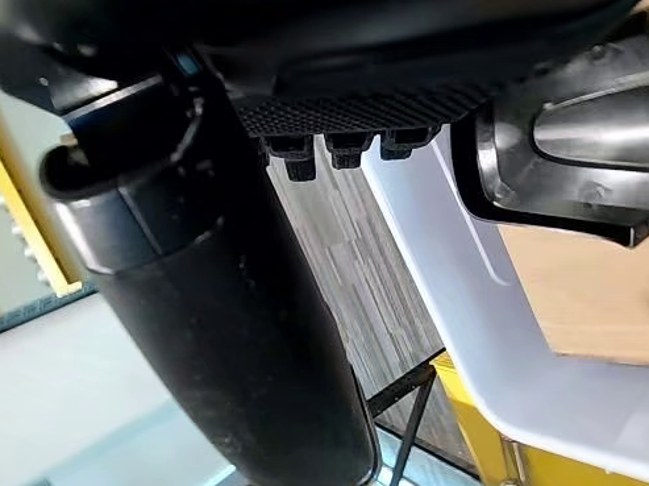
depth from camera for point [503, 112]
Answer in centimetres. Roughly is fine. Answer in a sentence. It's about 34 cm away.
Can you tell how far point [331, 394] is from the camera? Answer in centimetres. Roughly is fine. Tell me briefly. Looks like 7 cm.
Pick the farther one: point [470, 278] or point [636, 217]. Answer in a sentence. Point [470, 278] is further away.
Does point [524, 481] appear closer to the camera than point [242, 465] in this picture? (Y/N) N
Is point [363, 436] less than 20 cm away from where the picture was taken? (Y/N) Y
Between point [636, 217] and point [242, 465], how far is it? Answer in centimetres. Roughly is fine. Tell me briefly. Around 33 cm.
